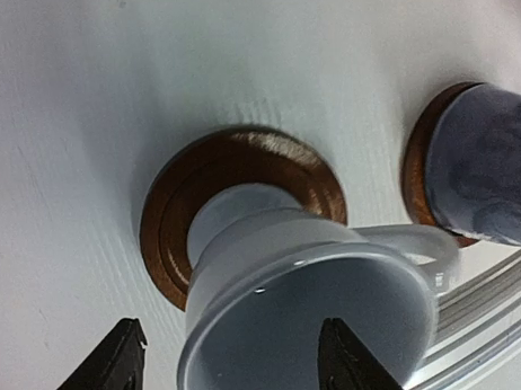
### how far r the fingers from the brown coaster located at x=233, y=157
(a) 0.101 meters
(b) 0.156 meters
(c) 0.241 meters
a

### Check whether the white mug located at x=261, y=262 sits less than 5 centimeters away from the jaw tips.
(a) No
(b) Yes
b

